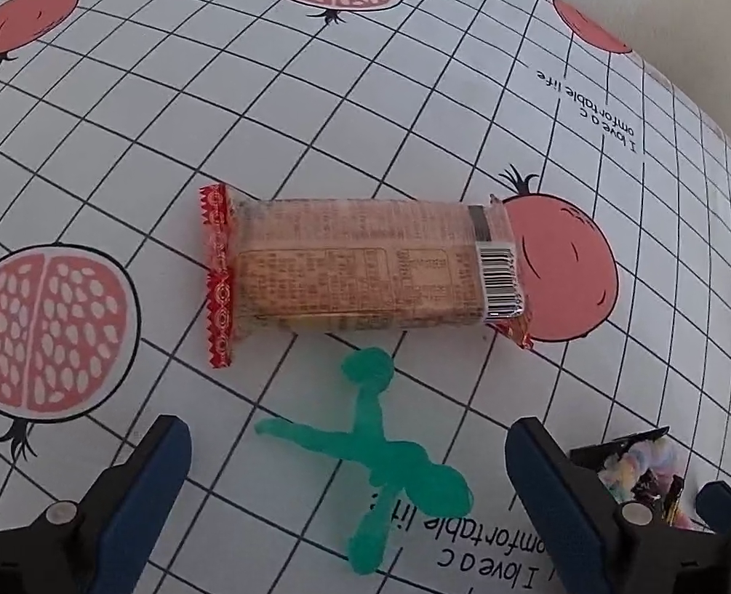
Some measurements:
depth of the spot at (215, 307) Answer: It's 11.0 centimetres away.
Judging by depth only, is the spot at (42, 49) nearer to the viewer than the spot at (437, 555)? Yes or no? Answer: no
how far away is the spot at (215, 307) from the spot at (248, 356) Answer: About 1.9 centimetres apart.
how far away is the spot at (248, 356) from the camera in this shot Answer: Somewhere near 12.1 centimetres.
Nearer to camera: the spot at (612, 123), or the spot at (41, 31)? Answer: The spot at (41, 31) is closer to the camera.
